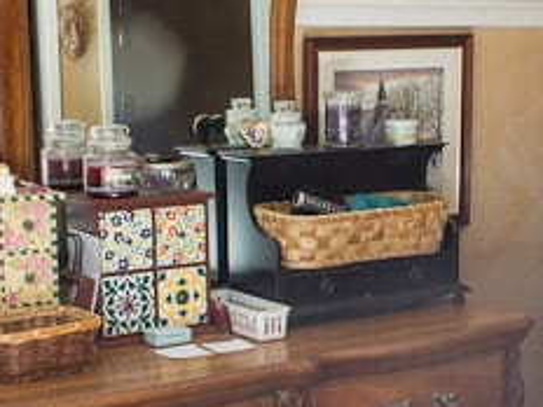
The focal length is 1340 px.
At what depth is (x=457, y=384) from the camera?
2.58 metres

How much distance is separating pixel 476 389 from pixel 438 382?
10 cm

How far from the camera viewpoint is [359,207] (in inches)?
108

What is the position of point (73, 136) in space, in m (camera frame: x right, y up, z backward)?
(-0.37, 0.13, -2.59)

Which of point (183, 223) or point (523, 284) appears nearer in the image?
point (183, 223)

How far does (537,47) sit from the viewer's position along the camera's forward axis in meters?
3.28

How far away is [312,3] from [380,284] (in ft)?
2.17

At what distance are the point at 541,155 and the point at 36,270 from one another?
1460mm

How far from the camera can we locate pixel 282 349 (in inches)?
96.3

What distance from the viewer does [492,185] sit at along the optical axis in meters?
3.28

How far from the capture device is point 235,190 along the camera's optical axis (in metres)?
2.68

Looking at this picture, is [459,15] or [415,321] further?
[459,15]

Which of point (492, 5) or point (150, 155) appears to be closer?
point (150, 155)

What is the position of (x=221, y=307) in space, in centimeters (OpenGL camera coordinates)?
(-10, -20, -261)

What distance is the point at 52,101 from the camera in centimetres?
258

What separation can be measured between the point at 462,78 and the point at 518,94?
188 mm

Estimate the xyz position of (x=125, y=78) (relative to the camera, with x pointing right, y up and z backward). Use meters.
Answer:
(-0.28, 0.24, -2.65)

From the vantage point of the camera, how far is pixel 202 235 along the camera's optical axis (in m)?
2.57

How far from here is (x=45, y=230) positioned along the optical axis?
2.39 metres

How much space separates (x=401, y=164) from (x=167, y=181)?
21.2 inches

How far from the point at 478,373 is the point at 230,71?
2.62 ft
